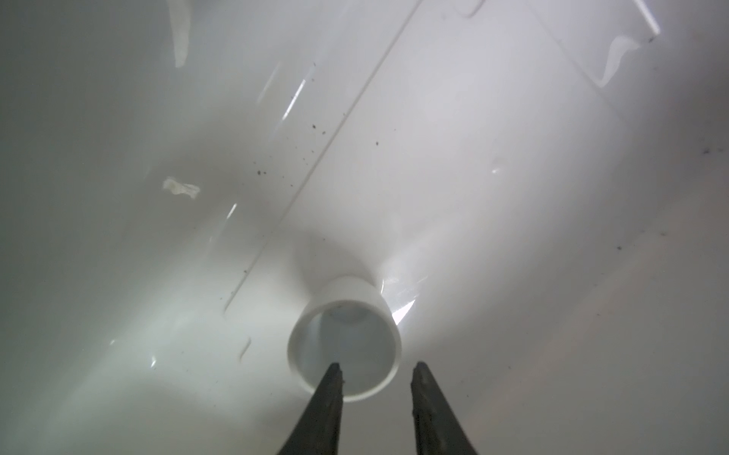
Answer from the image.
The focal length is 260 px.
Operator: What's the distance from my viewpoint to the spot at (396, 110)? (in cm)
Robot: approximately 11.1 cm
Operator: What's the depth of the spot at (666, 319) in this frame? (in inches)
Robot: approximately 6.0 in
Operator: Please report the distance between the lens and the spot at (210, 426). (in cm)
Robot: approximately 15.6 cm
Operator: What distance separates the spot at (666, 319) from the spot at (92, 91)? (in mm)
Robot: approximately 307 mm
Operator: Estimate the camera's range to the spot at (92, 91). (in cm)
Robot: approximately 9.8 cm
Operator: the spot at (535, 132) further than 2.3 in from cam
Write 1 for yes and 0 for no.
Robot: 1
